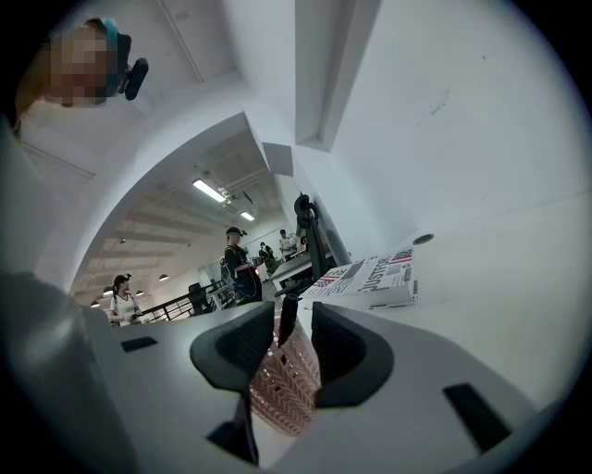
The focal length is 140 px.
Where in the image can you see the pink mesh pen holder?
[283, 390]

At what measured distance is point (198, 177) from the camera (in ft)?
8.090

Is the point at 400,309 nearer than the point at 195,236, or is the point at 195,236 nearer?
the point at 400,309

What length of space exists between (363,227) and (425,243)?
0.435 m

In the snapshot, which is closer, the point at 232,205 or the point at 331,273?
the point at 331,273

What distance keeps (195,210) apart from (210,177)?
165.2 cm

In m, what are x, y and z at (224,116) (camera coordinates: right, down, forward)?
(-0.634, -1.046, 0.937)

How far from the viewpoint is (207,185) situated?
102.34 inches

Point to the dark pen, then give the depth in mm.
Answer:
(287, 324), 97 mm

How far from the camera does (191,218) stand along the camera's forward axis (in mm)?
3991

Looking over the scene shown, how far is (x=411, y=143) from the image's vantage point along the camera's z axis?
30.4cm

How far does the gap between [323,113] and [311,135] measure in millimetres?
170

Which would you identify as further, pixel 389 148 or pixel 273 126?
pixel 273 126

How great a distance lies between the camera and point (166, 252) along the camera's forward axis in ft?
14.546

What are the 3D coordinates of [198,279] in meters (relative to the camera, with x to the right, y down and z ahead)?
(-3.668, 1.692, 4.502)

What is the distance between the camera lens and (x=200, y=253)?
15.165 ft

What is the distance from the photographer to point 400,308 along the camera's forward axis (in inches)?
6.60

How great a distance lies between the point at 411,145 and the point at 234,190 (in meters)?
3.575

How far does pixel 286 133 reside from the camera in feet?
2.637
